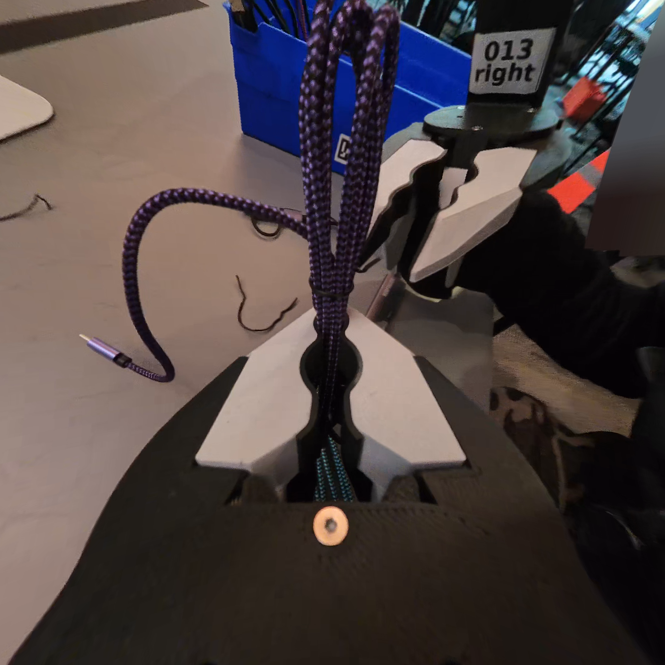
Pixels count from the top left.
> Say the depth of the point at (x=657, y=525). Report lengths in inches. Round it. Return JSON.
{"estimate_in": 6}
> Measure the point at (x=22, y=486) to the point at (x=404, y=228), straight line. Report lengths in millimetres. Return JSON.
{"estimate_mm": 246}
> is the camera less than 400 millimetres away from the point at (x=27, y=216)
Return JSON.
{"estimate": true}
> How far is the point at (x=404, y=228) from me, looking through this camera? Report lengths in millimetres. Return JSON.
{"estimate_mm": 167}
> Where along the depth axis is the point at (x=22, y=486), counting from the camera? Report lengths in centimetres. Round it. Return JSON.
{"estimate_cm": 14}
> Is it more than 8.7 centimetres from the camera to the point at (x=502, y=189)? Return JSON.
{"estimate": true}
